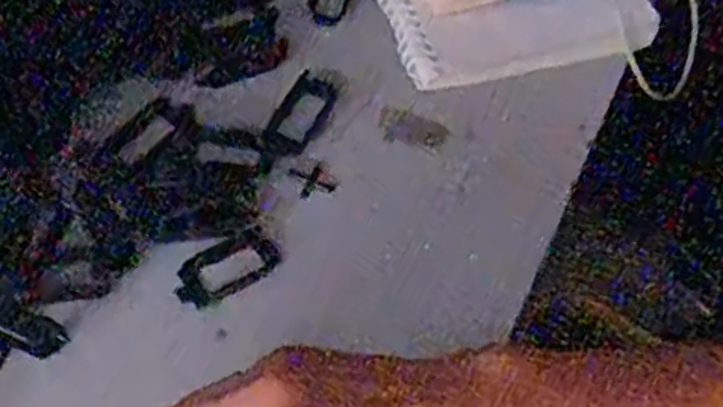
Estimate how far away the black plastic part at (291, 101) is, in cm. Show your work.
Edge pixels: (327, 79), (273, 154)
Real size ≈ 4.8 cm
Apparent size = √((327 − 273)² + (154 − 79)²) = 92 px
Focal length ≈ 850 px
Distance from the camera = focal length × real size / apparent size = 850 × 4.8 / 92 = 44.3 cm
